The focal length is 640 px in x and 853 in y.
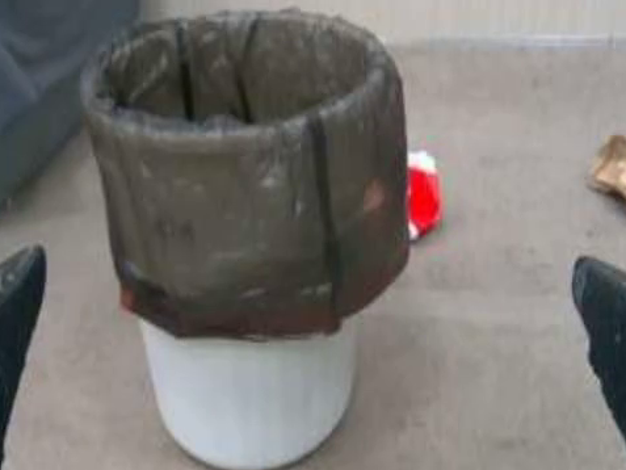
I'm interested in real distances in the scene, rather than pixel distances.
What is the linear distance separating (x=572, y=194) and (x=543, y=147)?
13.9 centimetres

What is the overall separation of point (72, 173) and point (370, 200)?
0.74 m

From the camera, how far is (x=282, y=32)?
634 millimetres

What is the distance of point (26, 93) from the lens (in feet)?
2.91

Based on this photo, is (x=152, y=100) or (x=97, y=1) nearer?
(x=152, y=100)

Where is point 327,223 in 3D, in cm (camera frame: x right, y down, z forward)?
(1.0, -0.5, 46.5)

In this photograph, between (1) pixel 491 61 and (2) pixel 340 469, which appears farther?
(1) pixel 491 61

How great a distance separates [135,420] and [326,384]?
0.20 metres

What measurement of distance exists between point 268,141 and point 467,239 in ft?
1.62

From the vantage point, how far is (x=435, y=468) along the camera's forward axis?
57.3cm

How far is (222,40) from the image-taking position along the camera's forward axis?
0.64 metres

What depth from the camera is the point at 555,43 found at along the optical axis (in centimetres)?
145.2

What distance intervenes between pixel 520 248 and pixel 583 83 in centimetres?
53.7

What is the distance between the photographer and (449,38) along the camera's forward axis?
1500 millimetres

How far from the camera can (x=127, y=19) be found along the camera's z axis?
1350 mm

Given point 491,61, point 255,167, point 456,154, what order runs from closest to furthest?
point 255,167, point 456,154, point 491,61

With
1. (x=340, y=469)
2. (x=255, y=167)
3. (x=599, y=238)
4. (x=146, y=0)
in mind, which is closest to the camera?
(x=255, y=167)

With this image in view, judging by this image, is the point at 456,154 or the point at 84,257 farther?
the point at 456,154

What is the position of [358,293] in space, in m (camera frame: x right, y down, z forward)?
(0.034, 0.034, 0.496)

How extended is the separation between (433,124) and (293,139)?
2.456ft

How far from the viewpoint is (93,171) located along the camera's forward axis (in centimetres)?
107.7

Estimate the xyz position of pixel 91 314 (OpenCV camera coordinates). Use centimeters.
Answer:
(-27.0, 7.3, 75.9)

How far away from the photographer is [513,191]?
3.151 feet
